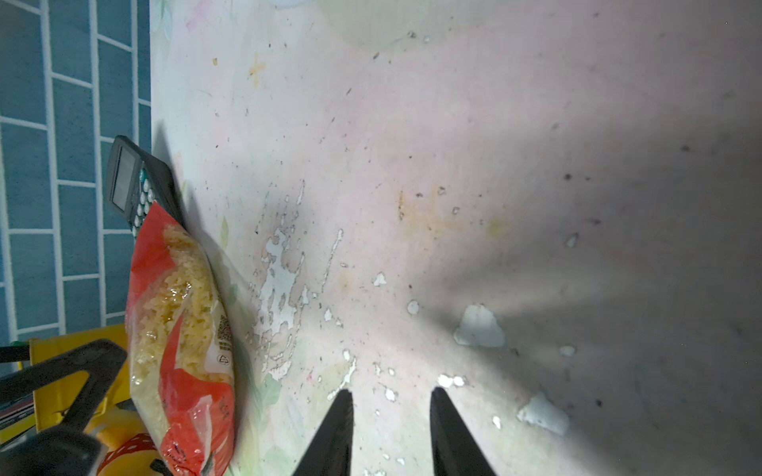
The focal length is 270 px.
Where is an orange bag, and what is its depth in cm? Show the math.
Pixel: (176, 321)
Edges: (128, 342), (231, 338)
Size in the image = √((231 − 128)² + (342 − 338)²) = 103 px
True size ≈ 9.0 cm
Depth = focal length × true size / size in the image = 270 × 9.0 / 103 = 23.6 cm
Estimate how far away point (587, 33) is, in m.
0.09
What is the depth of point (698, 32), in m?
0.07
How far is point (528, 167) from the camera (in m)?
0.10
